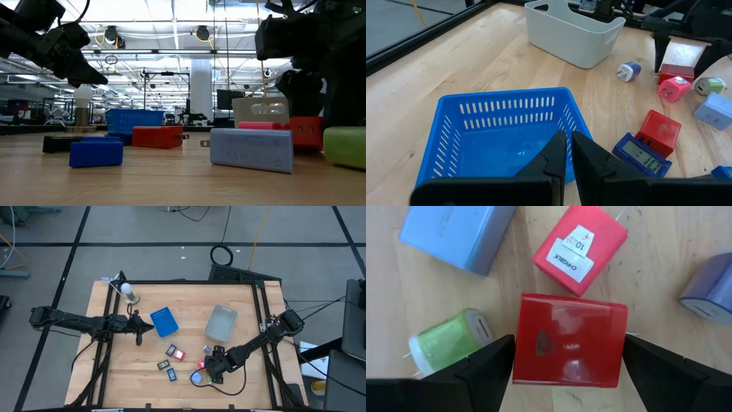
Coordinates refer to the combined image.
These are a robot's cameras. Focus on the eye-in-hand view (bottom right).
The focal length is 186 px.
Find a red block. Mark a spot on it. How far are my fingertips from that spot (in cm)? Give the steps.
Where the fingertips would meet: at (568, 341), depth ≈ 10.9 cm
Red block: at (566, 342), depth ≈ 8.6 cm
Forward = object depth − fingertip depth = 8.6 − 10.9 = -2.3 cm
Right of the fingertips ≈ -0.3 cm
Down from the fingertips ≈ -0.4 cm
Total distance = √(forward² + right² + down²) = √((-2.3)² + (-0.3)² + (-0.4)²) = 2.4 cm
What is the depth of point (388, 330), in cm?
12.2
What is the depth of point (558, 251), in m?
0.078
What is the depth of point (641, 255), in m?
0.110
